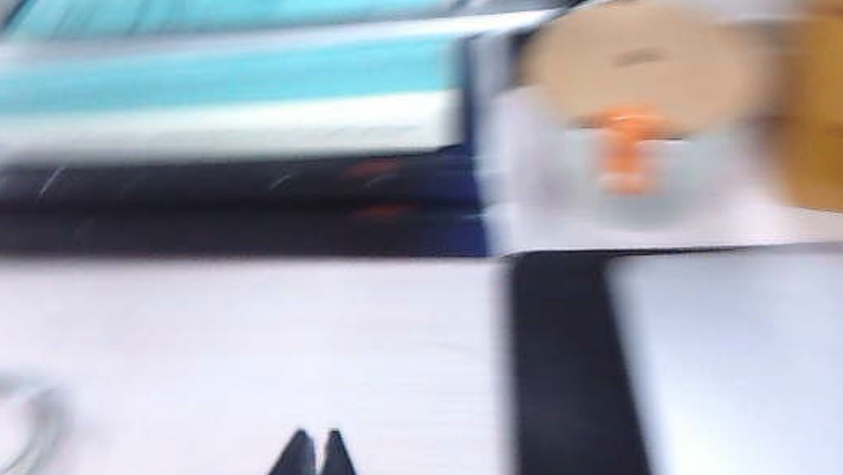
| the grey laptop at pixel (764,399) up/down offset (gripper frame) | Down 0.14 m. |
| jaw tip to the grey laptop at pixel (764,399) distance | 0.24 m. |
